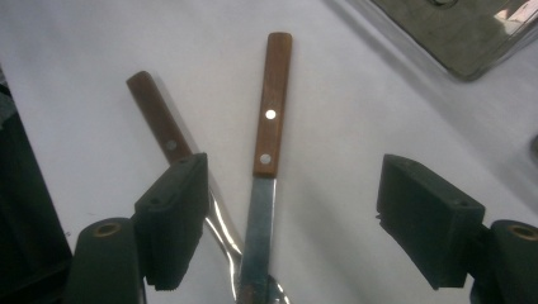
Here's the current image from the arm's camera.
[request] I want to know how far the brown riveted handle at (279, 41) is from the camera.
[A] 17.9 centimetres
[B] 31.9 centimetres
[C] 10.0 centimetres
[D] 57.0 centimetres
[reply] [A]
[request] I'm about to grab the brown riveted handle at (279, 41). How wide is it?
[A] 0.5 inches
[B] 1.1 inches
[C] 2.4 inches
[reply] [A]
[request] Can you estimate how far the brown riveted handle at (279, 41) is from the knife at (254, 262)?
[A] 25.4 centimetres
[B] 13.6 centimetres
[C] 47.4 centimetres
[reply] [B]
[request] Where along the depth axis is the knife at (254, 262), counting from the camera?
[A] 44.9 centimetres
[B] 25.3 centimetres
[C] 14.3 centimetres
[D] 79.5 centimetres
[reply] [C]
